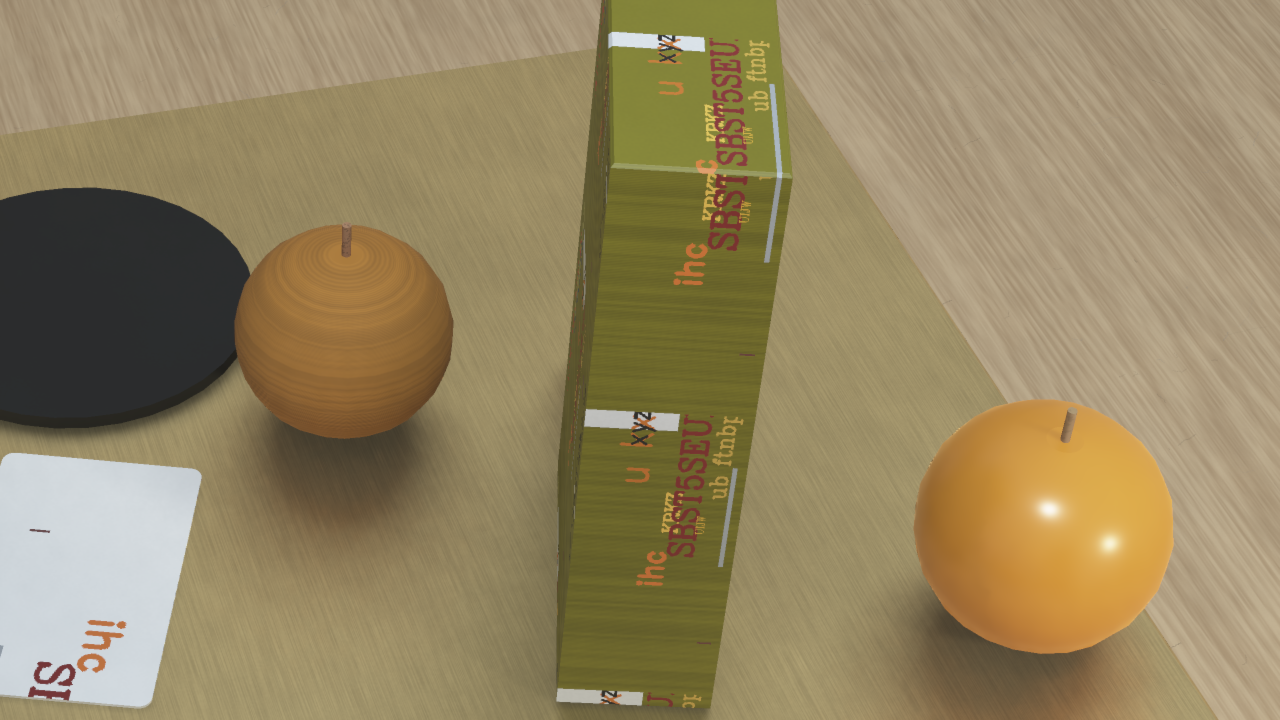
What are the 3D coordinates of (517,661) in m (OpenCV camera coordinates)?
(-0.032, 0.078, 0.732)

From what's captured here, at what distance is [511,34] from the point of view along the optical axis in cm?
200.3

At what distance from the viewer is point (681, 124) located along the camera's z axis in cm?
62.1

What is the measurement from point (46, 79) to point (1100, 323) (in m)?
0.72

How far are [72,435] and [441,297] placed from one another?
0.11 meters

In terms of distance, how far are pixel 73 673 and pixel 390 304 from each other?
128mm

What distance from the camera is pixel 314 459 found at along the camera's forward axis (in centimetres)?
78.1

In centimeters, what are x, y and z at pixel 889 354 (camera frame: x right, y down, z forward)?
(7.3, -0.2, 83.5)

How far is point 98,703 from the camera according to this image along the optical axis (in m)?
0.71

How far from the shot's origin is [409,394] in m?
0.77

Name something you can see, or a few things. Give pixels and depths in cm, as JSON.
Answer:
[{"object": "box", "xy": [667, 342], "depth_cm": 64.2}]

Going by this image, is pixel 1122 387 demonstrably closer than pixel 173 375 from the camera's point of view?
No

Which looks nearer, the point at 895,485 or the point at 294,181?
the point at 895,485

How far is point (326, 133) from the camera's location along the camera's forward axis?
891mm

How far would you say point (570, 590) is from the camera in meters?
0.69

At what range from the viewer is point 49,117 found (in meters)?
1.89

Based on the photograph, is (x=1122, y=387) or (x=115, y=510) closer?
(x=115, y=510)

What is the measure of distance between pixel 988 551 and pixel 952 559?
0.01 metres
